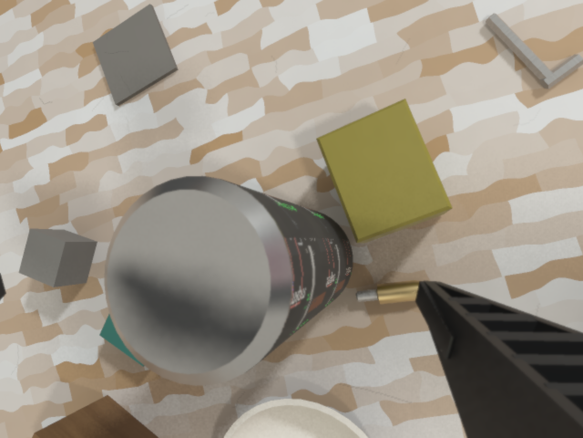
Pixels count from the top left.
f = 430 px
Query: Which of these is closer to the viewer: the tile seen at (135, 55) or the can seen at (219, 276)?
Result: The can.
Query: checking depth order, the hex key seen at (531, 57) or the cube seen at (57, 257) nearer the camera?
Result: The hex key.
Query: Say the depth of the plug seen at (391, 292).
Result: 21.3 cm.
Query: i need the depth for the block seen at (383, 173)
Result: 18.1 cm.
